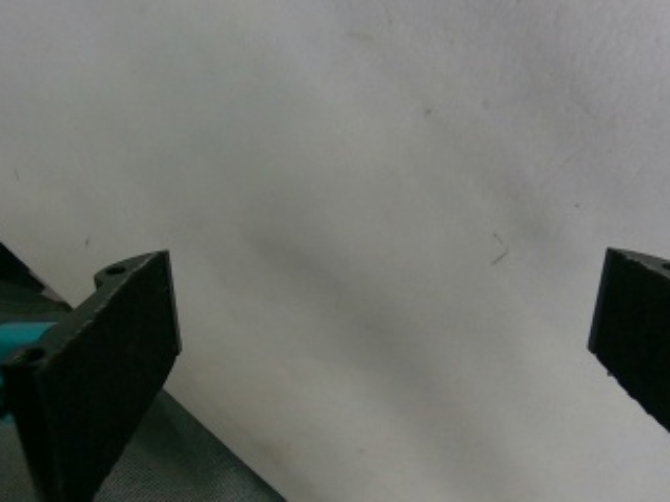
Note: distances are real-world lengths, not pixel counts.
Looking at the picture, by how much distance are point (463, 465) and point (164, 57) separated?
13.7cm

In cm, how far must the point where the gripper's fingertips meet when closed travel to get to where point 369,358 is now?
2.7

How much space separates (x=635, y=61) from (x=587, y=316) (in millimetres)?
63

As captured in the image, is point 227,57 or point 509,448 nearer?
point 227,57

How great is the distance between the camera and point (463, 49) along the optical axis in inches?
4.11

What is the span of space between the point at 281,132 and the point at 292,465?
0.097 meters

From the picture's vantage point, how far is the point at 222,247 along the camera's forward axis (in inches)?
4.69

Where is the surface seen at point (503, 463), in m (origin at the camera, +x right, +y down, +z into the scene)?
(0.050, 0.063, 0.134)

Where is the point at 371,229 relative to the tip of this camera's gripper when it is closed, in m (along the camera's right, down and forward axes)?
(0.001, -0.012, 0.004)

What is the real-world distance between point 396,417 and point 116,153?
4.09 inches

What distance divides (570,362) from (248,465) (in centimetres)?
9.9

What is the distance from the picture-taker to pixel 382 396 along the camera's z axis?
12.9 cm

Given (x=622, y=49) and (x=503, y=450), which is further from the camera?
(x=503, y=450)

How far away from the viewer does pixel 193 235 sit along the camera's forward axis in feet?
0.389

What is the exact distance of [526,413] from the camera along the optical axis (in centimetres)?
12.9

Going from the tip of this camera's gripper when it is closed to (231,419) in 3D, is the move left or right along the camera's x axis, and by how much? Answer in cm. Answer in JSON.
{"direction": "left", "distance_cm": 3.9}

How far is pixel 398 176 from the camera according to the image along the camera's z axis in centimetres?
11.3

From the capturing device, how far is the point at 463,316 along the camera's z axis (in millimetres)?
122

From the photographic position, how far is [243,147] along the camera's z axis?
0.112m

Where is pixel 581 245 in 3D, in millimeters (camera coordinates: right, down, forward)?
(63, -1, 116)

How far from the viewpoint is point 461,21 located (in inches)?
4.05

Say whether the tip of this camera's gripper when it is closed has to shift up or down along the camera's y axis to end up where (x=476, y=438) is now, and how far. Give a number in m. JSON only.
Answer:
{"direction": "down", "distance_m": 0.048}

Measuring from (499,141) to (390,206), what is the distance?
30 mm

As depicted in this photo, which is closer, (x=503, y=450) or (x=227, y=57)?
(x=227, y=57)

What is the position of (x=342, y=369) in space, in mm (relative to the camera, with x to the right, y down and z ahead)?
(2, 33, 127)
